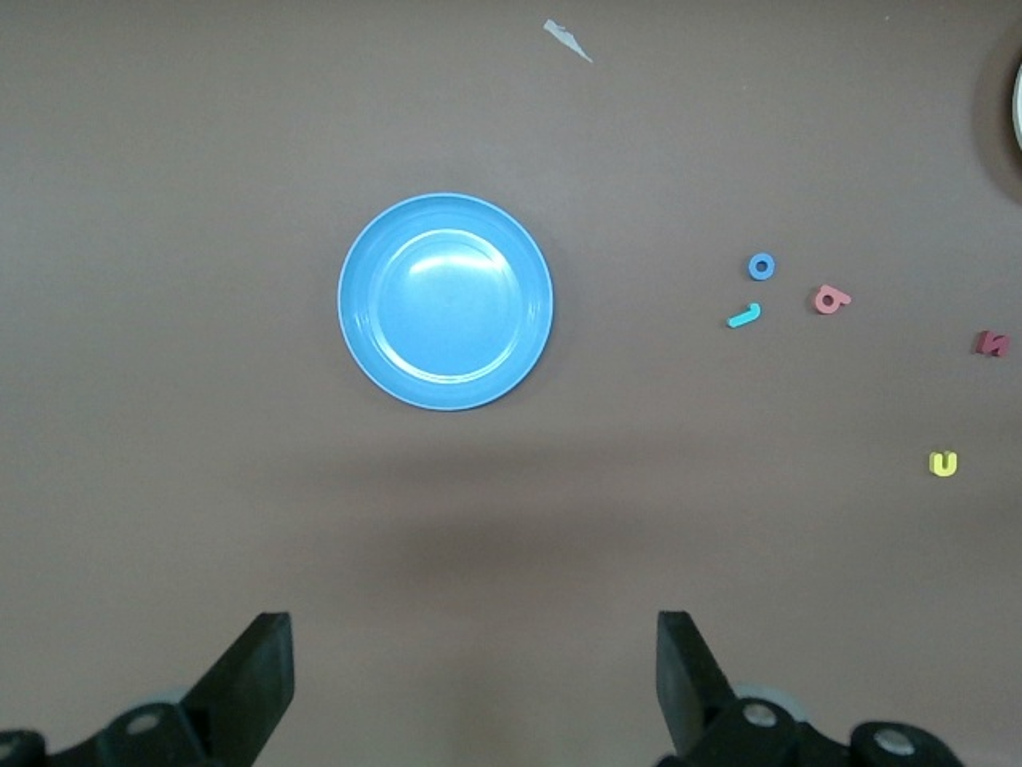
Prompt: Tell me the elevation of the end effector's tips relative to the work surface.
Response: 17.6 inches

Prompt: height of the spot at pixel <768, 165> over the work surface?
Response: 0.0 inches

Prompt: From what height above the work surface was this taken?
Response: 23.7 inches

